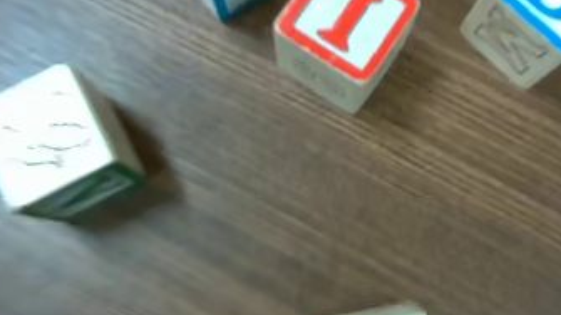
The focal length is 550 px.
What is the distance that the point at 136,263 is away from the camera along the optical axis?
168 mm

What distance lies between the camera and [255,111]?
177 millimetres

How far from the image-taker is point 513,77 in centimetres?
17.4

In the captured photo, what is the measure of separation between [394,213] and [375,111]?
3.4 centimetres

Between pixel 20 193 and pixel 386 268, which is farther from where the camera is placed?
pixel 386 268

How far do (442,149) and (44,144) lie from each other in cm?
11.7

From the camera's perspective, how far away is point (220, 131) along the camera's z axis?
17.6 centimetres

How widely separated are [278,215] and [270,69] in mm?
48

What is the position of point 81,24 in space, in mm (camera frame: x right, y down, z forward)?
(-65, -44, 184)

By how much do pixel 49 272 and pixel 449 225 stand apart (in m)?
0.124

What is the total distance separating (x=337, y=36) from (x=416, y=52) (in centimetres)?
4.3

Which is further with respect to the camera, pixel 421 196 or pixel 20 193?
pixel 421 196

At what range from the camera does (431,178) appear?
17.1 centimetres

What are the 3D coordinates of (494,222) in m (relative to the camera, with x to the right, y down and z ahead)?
(0.068, 0.021, 0.168)

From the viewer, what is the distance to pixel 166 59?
18.1 cm

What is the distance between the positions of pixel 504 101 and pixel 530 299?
64 mm

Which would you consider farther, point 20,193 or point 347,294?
point 347,294

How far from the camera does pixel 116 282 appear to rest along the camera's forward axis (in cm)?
16.7

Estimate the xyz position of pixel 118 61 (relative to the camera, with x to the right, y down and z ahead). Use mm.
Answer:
(-52, -31, 181)

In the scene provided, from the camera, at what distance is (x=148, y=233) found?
0.558 feet

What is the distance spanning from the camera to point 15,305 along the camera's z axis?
16.7cm
